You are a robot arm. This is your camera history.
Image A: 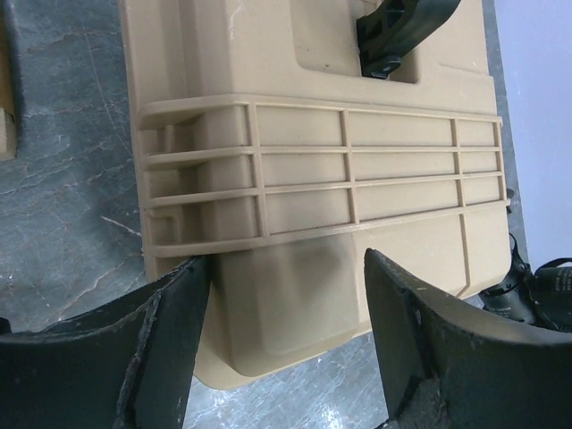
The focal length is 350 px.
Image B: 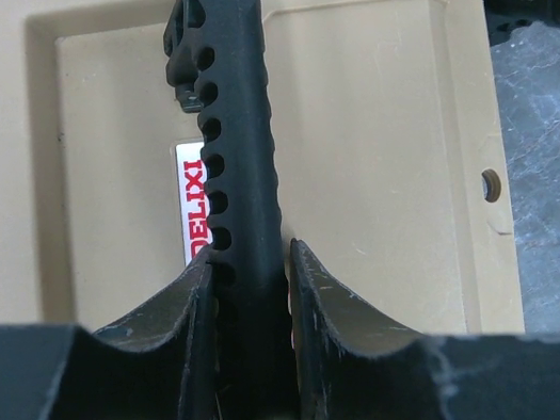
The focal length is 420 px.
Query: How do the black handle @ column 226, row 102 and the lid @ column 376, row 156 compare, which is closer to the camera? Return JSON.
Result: {"result": "black handle"}
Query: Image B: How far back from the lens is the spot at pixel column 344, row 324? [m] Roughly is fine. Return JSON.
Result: {"result_m": 0.08}
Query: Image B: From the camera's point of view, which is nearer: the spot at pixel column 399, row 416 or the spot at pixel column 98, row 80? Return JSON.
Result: {"result": "spot at pixel column 399, row 416"}
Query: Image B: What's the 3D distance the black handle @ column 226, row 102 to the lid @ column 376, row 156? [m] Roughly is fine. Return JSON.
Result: {"result_m": 0.06}
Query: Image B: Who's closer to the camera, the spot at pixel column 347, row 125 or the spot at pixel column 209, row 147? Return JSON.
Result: {"result": "spot at pixel column 209, row 147"}
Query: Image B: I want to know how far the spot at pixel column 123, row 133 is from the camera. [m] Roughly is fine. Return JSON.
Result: {"result_m": 0.17}
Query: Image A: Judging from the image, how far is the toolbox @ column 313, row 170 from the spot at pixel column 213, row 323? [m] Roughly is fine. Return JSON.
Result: {"result_m": 0.08}
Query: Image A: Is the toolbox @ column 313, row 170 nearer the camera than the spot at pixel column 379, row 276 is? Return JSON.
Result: {"result": false}
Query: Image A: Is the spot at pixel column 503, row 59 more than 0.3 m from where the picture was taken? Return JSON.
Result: {"result": true}
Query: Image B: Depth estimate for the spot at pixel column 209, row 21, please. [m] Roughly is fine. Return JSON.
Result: {"result_m": 0.13}
